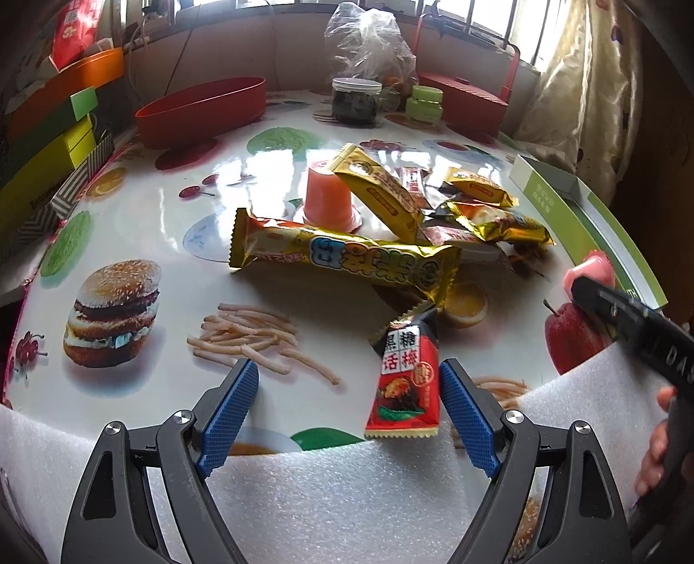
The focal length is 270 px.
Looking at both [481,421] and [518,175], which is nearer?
[481,421]

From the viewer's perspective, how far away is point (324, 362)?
128 mm

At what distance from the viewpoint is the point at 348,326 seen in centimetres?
14.1

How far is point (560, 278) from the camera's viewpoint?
18.1cm

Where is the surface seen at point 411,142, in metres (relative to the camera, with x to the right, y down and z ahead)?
(0.085, -0.190, 0.296)

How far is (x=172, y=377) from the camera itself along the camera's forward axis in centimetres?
11.3

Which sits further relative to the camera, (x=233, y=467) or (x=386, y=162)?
(x=386, y=162)

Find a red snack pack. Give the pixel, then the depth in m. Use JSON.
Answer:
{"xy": [405, 382], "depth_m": 0.105}

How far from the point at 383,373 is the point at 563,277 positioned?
0.657ft

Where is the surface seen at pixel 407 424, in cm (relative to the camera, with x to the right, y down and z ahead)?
(2.5, 5.3, 9.5)

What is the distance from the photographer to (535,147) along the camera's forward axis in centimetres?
52.4

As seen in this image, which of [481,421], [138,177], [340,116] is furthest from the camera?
[340,116]

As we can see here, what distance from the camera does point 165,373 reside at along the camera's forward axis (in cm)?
11.4

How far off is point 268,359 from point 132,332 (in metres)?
0.090

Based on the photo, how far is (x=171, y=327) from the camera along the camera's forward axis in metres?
0.129

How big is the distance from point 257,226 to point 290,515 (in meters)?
0.146

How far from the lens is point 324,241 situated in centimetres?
13.7

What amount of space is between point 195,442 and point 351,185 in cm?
14.9
